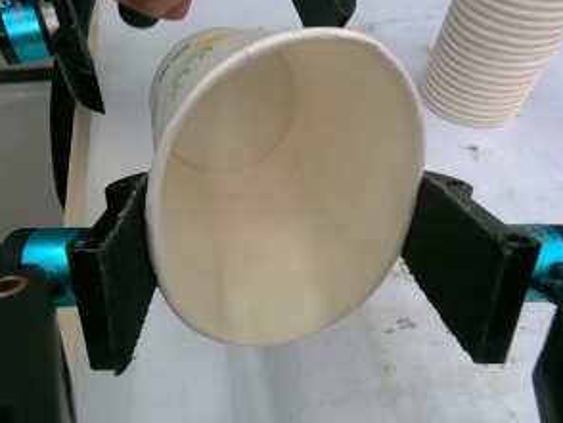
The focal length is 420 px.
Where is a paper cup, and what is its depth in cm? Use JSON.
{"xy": [286, 173], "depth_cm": 14.6}
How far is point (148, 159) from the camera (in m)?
0.276
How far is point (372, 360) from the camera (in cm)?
19.8
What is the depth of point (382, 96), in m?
0.096
